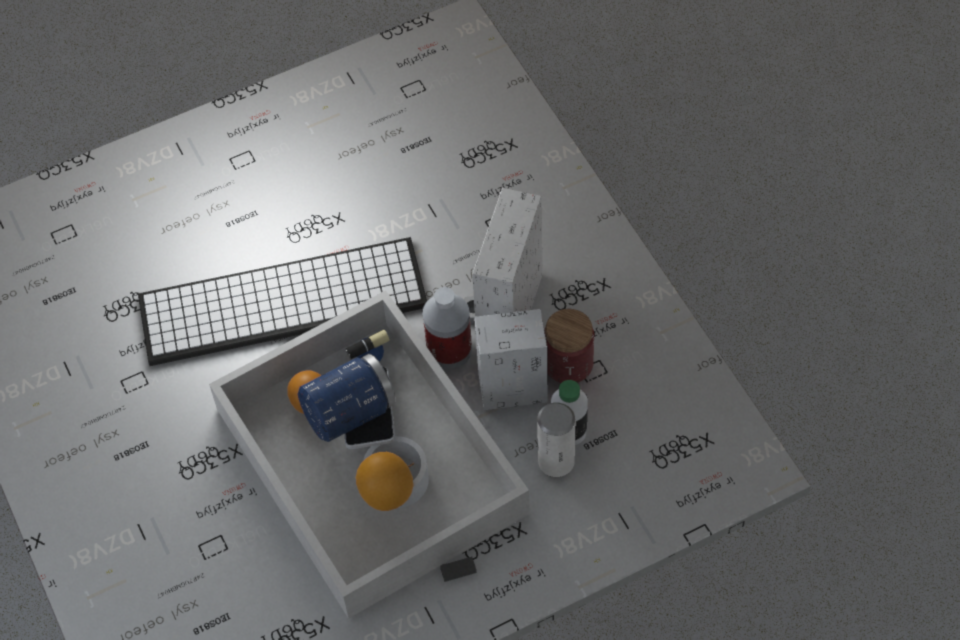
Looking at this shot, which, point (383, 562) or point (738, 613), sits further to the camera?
point (738, 613)

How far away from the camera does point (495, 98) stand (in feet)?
10.114

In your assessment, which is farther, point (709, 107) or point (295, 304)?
point (709, 107)

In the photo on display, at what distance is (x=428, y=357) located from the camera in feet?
8.961

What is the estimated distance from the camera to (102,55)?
4033 mm

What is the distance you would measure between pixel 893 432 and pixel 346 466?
1.224 m

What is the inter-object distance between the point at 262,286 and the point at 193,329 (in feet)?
0.415

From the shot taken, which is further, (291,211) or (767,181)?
(767,181)

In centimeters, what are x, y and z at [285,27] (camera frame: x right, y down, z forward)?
(-42.4, -63.8, 405.7)

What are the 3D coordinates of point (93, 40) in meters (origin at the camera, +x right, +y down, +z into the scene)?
(-0.843, -0.610, 4.057)

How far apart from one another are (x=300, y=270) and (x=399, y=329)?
214mm

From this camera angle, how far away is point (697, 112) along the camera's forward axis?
389.2cm

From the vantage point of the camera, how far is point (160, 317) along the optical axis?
9.365ft

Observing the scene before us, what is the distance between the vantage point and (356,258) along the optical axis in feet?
9.516

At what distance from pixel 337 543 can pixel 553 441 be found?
34.4 centimetres

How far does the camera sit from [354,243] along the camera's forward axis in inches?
115.61

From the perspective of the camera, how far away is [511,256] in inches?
104.78
